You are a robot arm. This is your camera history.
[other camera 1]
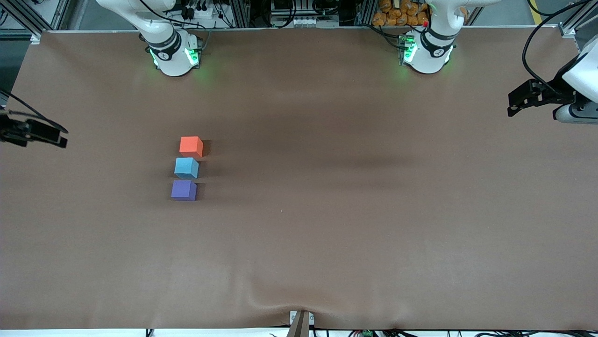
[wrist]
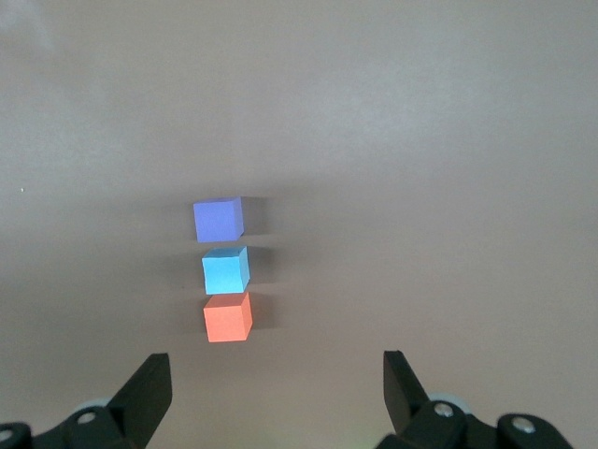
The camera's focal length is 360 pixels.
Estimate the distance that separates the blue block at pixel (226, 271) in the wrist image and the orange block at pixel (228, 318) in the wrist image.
79 mm

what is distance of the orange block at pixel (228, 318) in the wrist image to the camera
576 mm

